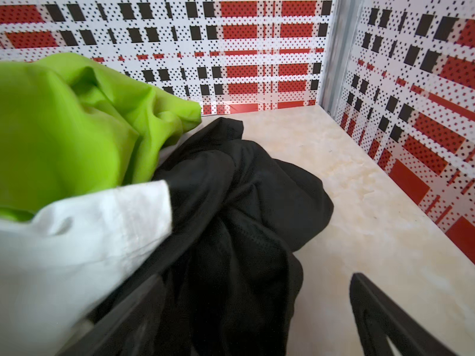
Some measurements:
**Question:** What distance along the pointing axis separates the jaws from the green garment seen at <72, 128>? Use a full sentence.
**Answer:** Ignoring sideways offset, the green garment seen at <72, 128> is ahead of the fingertips along the gripper's pointing direction by 50 mm.

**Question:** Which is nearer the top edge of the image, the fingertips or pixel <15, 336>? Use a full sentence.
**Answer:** The fingertips are closer to the top edge than pixel <15, 336>.

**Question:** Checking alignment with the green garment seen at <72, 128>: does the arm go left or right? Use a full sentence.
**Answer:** Horizontally, the green garment seen at <72, 128> is offset from the gripper to the left.

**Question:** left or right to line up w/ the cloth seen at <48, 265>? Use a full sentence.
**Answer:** Horizontally, the cloth seen at <48, 265> is offset from the gripper to the left.

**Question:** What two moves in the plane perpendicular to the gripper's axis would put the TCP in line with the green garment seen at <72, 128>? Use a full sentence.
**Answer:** To line the gripper up with the green garment seen at <72, 128> in its own frame, it should move 103 mm to the left and 59 mm up.

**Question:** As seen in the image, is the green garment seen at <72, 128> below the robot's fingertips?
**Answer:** No.

